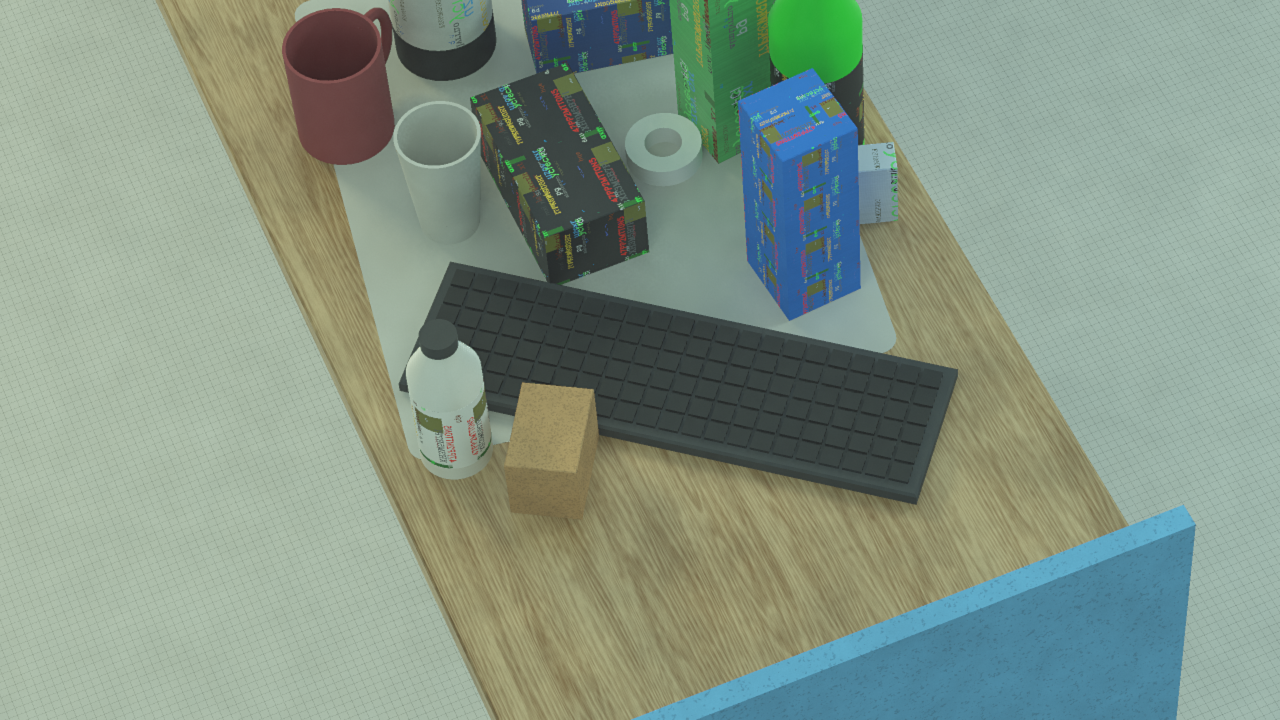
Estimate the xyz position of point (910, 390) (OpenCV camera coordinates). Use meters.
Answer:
(0.217, 0.024, 3.160)

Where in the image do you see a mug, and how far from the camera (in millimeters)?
(340, 83), 3272 millimeters

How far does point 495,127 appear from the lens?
3.280 metres

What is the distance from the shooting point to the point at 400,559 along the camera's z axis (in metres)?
4.091

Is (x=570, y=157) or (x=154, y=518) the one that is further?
(x=154, y=518)

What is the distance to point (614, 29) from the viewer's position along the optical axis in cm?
336.7

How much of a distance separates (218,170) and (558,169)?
4.059ft

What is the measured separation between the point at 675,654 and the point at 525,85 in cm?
54.1

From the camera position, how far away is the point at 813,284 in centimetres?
320.7

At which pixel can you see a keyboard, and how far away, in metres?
[705, 382], 3.176 metres

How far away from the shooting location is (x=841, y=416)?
3.149 m

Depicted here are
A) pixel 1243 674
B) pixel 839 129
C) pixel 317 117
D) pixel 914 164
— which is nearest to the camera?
pixel 839 129

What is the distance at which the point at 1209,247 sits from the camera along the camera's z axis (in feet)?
14.018

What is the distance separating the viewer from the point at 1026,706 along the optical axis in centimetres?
307.6

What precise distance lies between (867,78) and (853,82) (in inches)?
49.10

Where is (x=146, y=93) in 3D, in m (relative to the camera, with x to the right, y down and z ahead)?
(-0.562, -0.304, 4.491)

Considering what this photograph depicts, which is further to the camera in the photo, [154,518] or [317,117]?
[154,518]

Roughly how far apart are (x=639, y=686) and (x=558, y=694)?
63mm

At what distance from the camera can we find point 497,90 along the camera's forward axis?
3304 millimetres
